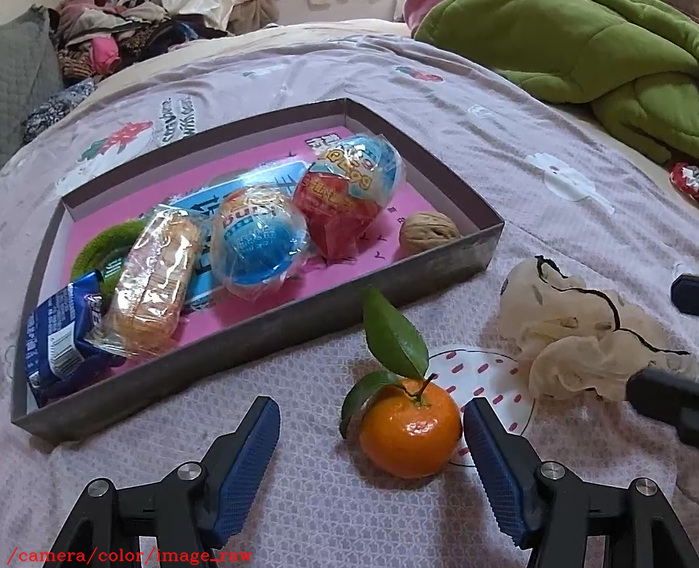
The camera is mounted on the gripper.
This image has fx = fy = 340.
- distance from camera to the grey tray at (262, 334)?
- around 14.7 cm
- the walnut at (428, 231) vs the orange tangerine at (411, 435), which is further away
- the walnut
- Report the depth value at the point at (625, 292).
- around 17.3 cm
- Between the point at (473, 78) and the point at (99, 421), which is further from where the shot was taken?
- the point at (473, 78)
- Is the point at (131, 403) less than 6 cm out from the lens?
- no
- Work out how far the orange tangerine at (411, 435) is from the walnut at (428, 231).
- around 10.8 cm
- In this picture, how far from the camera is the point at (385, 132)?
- around 27.0 cm
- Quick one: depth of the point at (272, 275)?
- around 15.3 cm
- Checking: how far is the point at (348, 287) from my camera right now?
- around 15.2 cm
